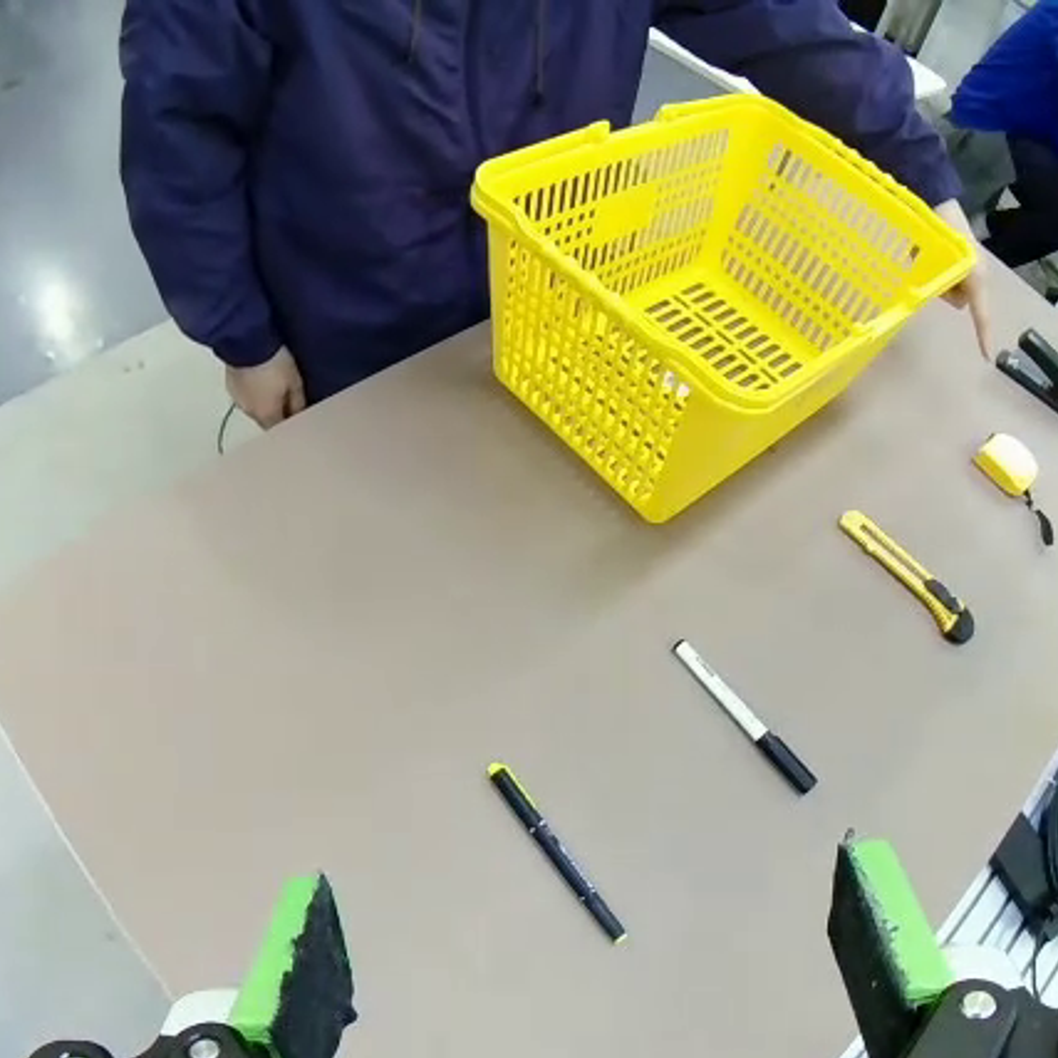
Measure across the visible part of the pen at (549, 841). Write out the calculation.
True span ≈ 13.4 cm
Edge pixels: (491, 764), (622, 938)
Apparent span = √((622 - 491)² + (938 - 764)²) = 218 px
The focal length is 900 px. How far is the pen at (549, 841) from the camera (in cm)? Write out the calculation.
Depth = focal length × true span / apparent span = 900 × 13.4 / 218 = 55.3 cm
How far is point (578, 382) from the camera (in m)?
0.608
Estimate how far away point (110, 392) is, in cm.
174.4
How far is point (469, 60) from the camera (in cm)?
59.0
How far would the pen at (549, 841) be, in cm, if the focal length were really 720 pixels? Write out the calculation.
Depth = focal length × true span / apparent span = 720 × 13.4 / 218 = 44.3 cm
